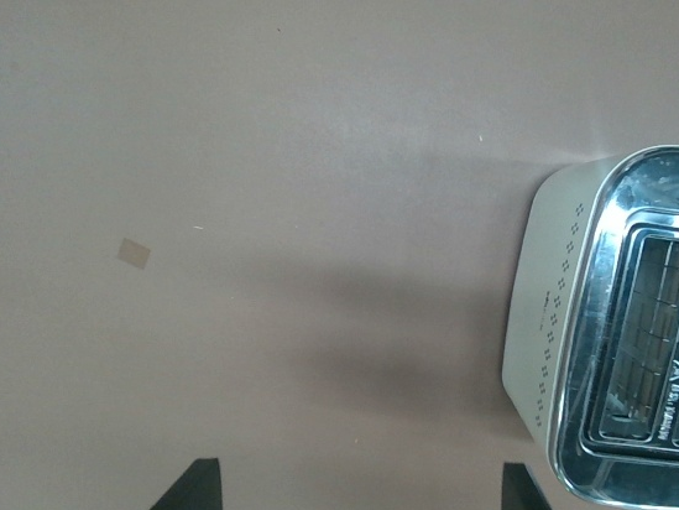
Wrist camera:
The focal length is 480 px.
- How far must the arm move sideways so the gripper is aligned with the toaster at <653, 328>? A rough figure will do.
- right: 8 in
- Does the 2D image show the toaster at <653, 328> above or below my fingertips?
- above
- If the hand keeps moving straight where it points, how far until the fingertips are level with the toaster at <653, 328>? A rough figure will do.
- 7 in
